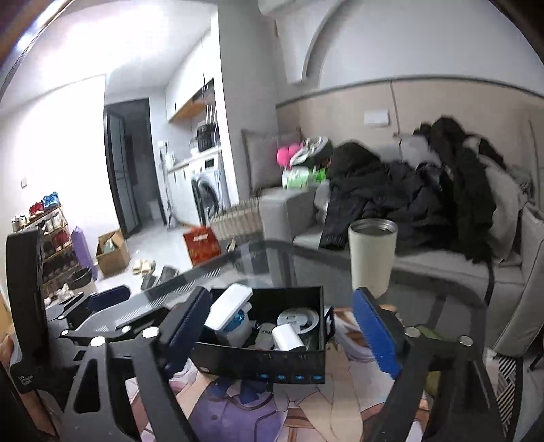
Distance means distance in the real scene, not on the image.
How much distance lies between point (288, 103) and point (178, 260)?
169.3 centimetres

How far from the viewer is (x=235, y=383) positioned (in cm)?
21.7

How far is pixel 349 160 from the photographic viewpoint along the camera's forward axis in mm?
993

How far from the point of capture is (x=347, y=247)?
0.745 m

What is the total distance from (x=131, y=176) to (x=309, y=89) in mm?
3023

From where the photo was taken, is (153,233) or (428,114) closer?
(428,114)

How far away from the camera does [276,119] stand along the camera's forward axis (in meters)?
1.650

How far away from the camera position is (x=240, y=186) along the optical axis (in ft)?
4.966

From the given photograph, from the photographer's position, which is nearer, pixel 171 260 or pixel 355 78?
pixel 355 78

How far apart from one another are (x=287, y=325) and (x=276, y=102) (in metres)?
1.897

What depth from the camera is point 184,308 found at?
0.089m

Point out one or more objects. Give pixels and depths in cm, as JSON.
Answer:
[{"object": "black box", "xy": [272, 366], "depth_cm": 19.9}]

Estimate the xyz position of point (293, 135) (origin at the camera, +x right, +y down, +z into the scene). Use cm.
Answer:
(9.0, -78.9, 150.4)

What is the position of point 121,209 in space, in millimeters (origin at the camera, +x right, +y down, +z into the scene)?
(-2372, -387, 2394)

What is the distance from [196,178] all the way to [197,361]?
180.0 centimetres

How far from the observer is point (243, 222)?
121.1cm

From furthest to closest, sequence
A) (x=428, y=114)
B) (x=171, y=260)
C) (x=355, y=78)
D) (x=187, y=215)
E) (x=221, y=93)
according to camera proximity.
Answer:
(x=187, y=215), (x=171, y=260), (x=221, y=93), (x=355, y=78), (x=428, y=114)

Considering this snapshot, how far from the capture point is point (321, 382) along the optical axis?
0.203 metres
